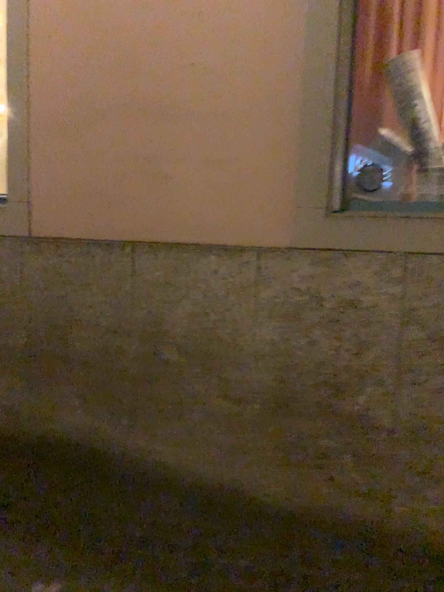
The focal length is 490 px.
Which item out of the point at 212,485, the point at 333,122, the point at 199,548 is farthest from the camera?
the point at 212,485

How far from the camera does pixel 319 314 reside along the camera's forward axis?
2154 millimetres

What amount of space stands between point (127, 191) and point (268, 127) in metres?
0.74

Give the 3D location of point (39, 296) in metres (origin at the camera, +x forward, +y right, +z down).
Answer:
(2.53, -0.94, 0.03)

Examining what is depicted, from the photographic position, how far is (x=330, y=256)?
213cm

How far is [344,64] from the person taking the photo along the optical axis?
2.25 meters

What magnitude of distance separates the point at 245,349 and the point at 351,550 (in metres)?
0.96

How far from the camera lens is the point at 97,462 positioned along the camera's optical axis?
249 cm

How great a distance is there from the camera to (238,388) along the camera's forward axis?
2.28 metres

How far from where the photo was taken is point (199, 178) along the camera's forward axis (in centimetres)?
228

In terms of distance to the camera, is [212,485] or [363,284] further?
[212,485]

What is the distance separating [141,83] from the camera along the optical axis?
7.58 ft

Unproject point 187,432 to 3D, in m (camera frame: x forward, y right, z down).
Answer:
(2.36, -0.16, 0.68)

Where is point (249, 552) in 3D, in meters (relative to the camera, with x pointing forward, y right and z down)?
(2.02, 0.12, 1.08)

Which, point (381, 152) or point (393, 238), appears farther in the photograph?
point (381, 152)

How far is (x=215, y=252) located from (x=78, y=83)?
1.08 metres

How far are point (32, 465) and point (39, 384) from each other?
15.8 inches

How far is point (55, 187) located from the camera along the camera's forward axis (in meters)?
2.49

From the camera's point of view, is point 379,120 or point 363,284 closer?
point 363,284

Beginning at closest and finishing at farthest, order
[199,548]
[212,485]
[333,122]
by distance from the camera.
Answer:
[199,548] → [333,122] → [212,485]

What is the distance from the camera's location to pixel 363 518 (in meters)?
2.15

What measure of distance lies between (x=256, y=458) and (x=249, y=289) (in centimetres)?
78

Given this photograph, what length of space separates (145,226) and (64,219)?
0.45 metres
